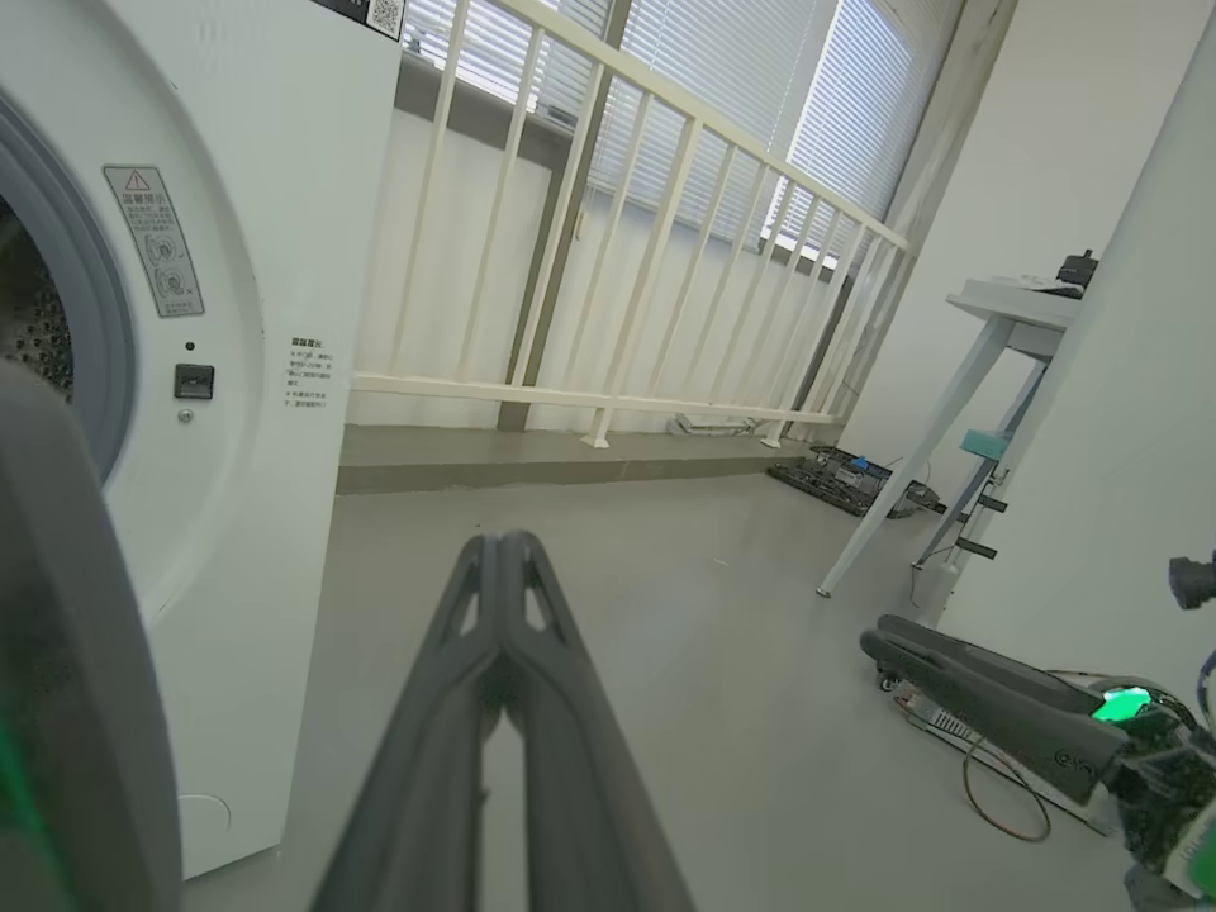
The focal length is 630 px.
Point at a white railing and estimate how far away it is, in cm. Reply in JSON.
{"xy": [742, 400], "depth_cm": 206.1}
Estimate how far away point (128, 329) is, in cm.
34.3
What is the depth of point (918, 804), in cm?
85.7
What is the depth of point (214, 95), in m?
0.310
